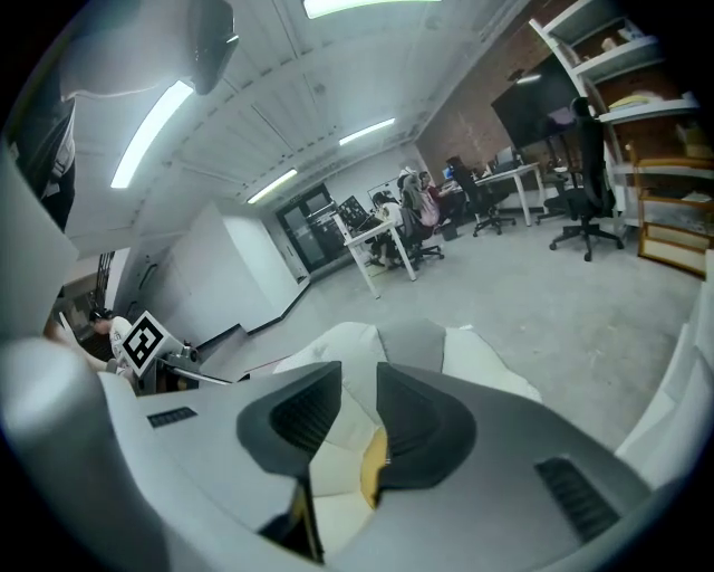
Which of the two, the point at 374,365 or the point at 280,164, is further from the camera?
the point at 280,164

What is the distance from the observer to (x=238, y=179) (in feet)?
8.019

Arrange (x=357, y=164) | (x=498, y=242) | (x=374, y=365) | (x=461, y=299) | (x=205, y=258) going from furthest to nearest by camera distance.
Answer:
1. (x=357, y=164)
2. (x=205, y=258)
3. (x=498, y=242)
4. (x=461, y=299)
5. (x=374, y=365)

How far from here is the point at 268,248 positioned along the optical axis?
3.665 m

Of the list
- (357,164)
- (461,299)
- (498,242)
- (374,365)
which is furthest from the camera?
(357,164)

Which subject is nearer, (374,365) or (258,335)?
(374,365)

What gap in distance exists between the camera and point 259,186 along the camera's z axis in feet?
9.653

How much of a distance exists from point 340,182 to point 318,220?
1.222 metres

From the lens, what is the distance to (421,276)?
188.4cm

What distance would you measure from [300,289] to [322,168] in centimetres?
317.1

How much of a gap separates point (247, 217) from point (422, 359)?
424.4cm

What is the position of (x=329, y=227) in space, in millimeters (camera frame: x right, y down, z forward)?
(-798, -1599, 4625)

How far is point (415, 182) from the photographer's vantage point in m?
1.741

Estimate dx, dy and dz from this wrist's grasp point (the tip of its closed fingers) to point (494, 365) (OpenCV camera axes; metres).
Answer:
(0.402, 0.185, 0.271)

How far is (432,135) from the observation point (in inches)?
115.84

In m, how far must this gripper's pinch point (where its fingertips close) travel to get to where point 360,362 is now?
0.442

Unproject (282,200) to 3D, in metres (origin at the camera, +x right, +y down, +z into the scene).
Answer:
(-2.084, -2.308, 4.186)

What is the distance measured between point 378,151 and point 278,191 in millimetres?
2822

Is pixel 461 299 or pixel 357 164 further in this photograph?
pixel 357 164

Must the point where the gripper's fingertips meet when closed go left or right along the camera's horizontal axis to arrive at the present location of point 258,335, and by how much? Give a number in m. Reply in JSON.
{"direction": "left", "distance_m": 1.881}

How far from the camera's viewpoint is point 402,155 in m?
3.911

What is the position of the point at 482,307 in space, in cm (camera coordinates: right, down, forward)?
(84.2, 16.4, 97.9)

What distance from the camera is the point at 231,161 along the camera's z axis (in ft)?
6.275

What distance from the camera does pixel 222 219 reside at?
98.33 inches

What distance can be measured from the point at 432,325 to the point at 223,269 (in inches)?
142.51

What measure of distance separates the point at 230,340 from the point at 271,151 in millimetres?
3489

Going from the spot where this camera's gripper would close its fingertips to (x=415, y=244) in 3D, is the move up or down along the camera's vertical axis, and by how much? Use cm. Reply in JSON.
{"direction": "up", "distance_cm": 58.3}
